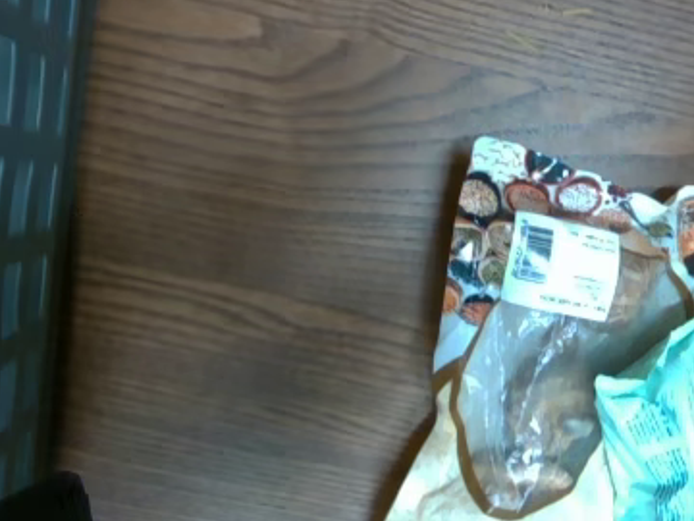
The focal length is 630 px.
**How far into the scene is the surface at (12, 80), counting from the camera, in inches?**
8.9

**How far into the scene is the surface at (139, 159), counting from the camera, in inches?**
11.9

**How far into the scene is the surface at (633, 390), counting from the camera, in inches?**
10.0

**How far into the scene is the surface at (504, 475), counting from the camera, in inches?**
11.0

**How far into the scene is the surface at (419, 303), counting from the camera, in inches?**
11.8

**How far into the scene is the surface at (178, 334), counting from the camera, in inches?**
12.2

